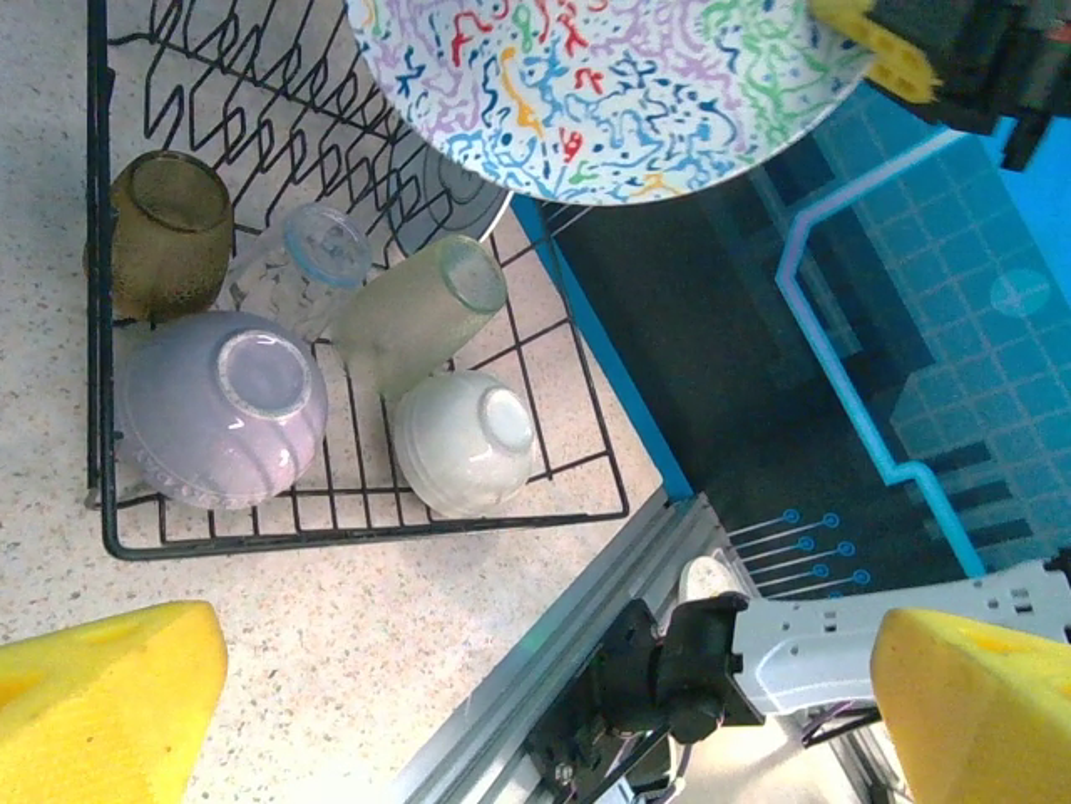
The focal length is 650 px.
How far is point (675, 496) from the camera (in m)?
0.782
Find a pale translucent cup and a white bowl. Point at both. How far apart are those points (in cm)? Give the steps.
Pale translucent cup: at (419, 310), depth ≈ 41.1 cm
White bowl: at (471, 438), depth ≈ 44.4 cm
Offset in the image plane ≈ 8.7 cm
Depth offset = 44.4 − 41.1 = 3.3 cm
Total distance = √(offset in the image plane² + depth offset²) = √(8.7² + 3.3²) = 9.3 cm
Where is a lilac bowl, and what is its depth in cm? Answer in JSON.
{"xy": [218, 411], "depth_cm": 31.9}
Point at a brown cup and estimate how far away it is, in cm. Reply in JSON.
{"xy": [168, 228], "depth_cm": 32.2}
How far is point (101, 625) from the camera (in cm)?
8.3
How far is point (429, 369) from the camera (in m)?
0.458
